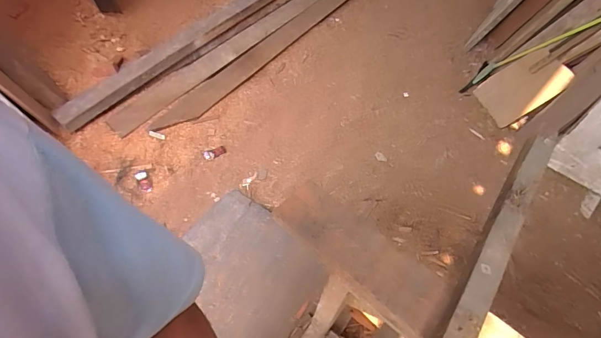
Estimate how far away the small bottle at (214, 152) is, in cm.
175.1
